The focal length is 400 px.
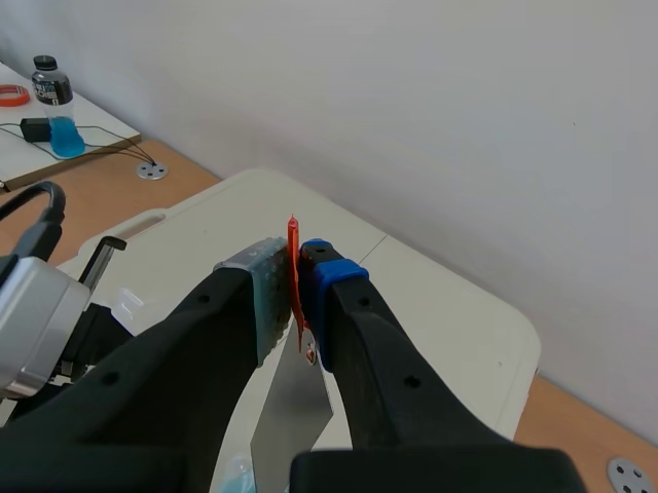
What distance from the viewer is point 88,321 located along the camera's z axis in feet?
0.66

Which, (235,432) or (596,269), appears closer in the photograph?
(235,432)

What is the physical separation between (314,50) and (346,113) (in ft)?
0.40

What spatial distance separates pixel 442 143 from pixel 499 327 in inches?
12.06

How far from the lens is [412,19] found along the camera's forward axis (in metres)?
0.59

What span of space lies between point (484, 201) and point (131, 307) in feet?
1.81

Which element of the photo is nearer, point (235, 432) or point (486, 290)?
point (235, 432)

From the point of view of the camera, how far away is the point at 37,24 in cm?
110.9

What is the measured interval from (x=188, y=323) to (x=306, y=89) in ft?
2.43

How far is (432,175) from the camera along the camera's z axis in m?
0.71

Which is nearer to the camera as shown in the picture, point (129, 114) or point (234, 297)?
point (234, 297)

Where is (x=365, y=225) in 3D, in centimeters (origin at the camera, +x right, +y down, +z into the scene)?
(5.0, -3.1, 66.2)

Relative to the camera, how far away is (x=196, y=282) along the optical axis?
0.51m

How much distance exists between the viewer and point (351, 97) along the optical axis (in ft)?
2.33

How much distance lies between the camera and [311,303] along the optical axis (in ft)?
0.36

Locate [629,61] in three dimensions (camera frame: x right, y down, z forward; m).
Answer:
(0.359, -0.224, 0.484)

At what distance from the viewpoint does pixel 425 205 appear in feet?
2.45

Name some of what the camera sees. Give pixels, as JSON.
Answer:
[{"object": "orange handle", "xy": [295, 241]}]
